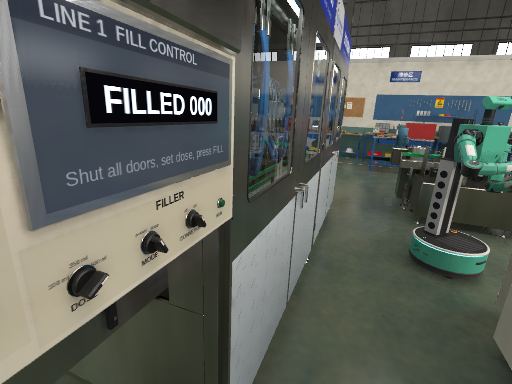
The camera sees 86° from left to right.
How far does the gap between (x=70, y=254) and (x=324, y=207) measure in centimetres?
285.4

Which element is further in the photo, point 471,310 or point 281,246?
point 471,310

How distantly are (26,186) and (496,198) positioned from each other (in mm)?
4124

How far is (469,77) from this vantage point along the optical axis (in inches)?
292.94

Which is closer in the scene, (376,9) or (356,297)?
(356,297)

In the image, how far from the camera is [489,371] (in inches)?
57.75

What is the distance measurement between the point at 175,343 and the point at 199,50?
0.90m

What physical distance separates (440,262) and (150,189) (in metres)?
2.62

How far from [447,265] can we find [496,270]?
2.147 feet

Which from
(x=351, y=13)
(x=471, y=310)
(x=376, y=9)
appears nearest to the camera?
(x=471, y=310)

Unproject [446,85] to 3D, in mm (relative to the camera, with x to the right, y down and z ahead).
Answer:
(5370, -3002, 7670)

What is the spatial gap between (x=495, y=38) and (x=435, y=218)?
63.524 ft

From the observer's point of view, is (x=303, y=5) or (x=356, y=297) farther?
(x=356, y=297)

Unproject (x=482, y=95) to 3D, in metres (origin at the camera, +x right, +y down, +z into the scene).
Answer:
(6.185, -2.635, 7.431)

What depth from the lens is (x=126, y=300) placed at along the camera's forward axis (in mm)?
769

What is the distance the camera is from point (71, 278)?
293mm

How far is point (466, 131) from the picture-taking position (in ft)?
6.55

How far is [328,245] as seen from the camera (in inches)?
111.07

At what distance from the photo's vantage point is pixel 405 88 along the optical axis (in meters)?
8.05

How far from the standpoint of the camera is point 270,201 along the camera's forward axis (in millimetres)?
1072

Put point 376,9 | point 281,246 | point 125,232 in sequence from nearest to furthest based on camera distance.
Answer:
1. point 125,232
2. point 281,246
3. point 376,9

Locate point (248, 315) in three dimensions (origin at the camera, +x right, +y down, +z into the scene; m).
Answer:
(-0.028, 0.460, 1.014)

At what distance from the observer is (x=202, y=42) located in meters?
0.45
